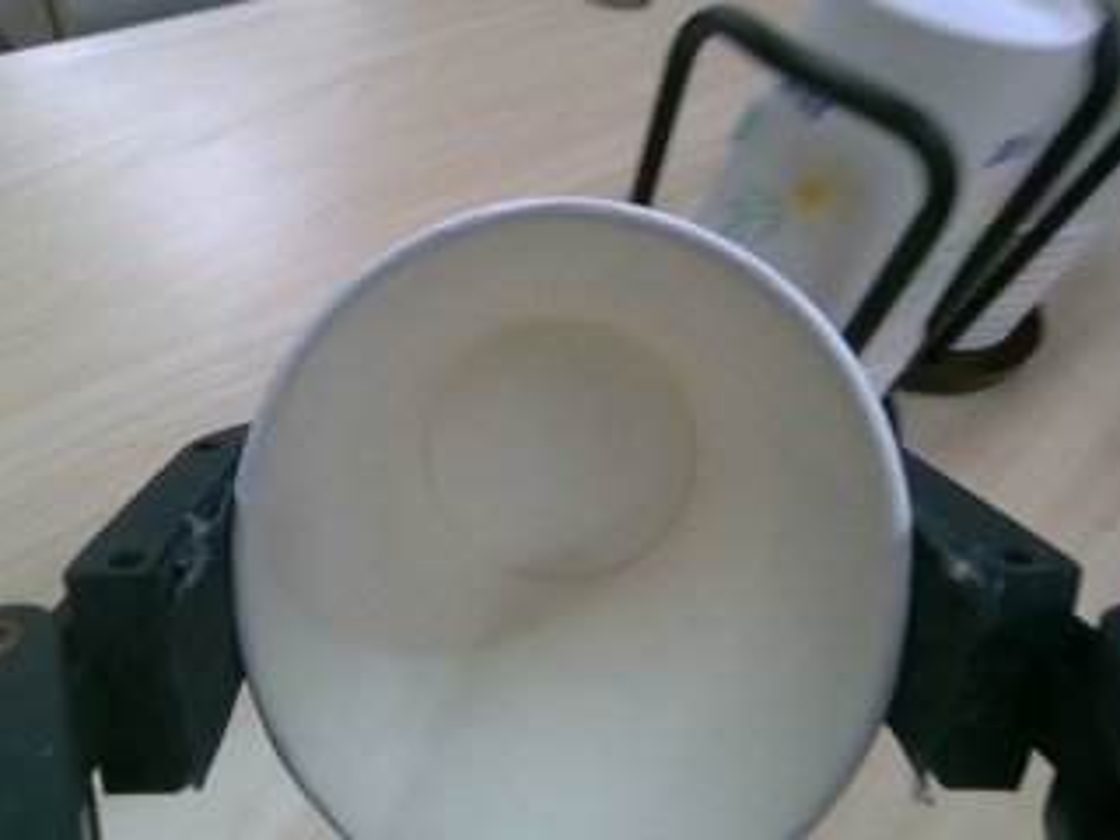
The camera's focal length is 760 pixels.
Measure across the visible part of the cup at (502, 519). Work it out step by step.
Physical size: about 6.9 cm
Edge pixels: (236, 519), (908, 519)
Size in the image = 908 - 236 = 672 px
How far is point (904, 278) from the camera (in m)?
0.15
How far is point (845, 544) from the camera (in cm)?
8.2
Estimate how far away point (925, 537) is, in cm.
7.4
